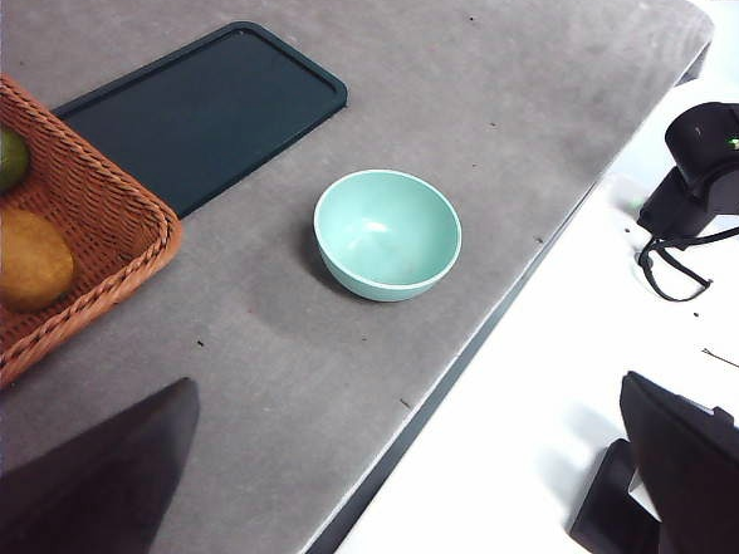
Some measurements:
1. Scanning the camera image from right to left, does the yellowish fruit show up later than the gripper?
yes
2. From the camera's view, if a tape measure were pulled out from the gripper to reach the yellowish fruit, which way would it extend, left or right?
left
